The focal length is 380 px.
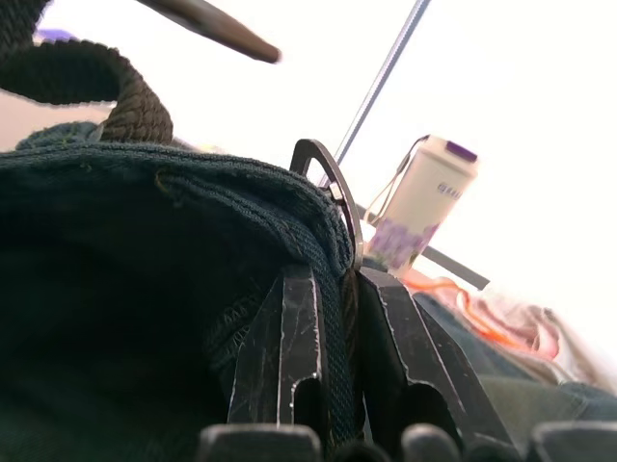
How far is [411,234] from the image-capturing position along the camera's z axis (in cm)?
47.9

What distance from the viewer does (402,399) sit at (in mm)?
61

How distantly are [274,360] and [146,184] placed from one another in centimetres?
6.4

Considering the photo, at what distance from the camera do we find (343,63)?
2.651 feet

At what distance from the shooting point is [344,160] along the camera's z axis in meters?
0.819

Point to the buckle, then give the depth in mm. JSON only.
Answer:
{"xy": [333, 188], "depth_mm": 102}

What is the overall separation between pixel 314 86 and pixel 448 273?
486mm

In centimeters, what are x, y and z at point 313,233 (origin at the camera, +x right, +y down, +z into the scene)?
(0.1, 0.1, 9.0)

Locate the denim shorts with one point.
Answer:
[146,290]

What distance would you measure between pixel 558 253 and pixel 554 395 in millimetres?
485

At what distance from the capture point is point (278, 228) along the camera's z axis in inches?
3.47

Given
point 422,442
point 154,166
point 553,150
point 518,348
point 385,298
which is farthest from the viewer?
point 553,150

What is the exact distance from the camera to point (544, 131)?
0.724 m

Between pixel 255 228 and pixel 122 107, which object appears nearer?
pixel 255 228

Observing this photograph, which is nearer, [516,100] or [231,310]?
[231,310]

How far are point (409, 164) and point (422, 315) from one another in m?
0.442

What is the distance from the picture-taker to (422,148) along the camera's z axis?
0.476 m

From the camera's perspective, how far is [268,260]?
0.095 m

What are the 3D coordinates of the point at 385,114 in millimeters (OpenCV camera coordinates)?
(162, -243, 800)
